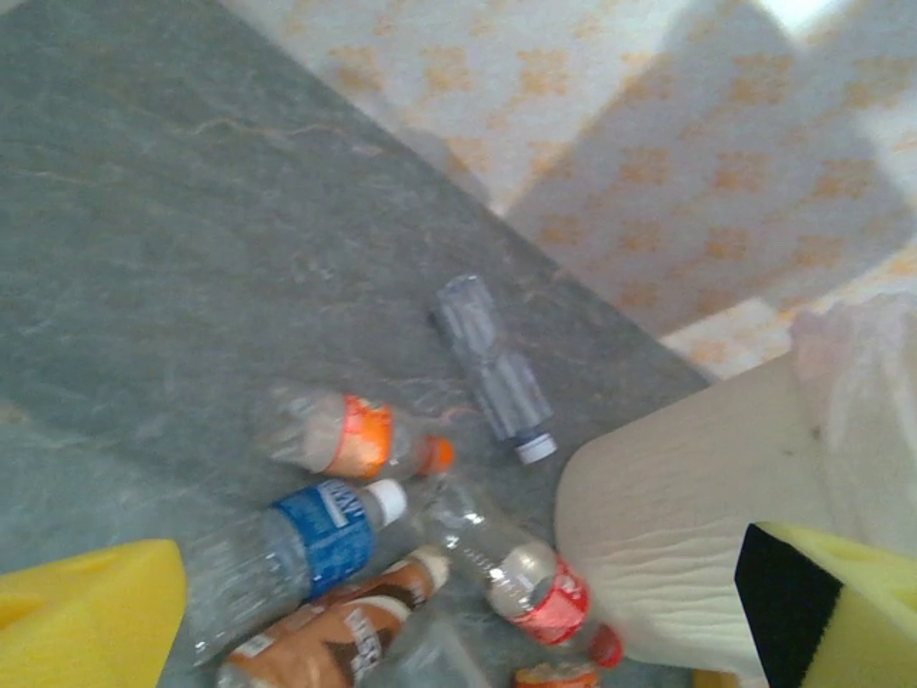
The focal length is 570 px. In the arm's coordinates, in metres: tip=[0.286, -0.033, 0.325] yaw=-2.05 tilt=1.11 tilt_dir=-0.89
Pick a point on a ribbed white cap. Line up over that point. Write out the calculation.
Ribbed white cap: pixel (387, 490)
Going straight down, the gripper lands at: (119, 629)
Gap right in the image ≈ 0.139 m
Gap up in the image ≈ 0.089 m
Image right, in the arm's axes = (cos(yaw), sin(yaw)) = (cos(-2.05), sin(-2.05)) = (-0.461, -0.887)
Image up, in the arm's axes = (-sin(yaw), cos(yaw)) = (0.887, -0.461)
Move = gap right * image right + gap up * image up = 0.139 * (-0.461, -0.887) + 0.089 * (0.887, -0.461) = (0.015, -0.164) m
New position = tip + move = (0.286, -0.033) + (0.015, -0.164) = (0.301, -0.197) m
Distance to move = sqrt(0.015^2 + (-0.164)^2) = 0.165 m
Lined up before moving (within 0.02 m)? 0.165 >= 0.02, so no
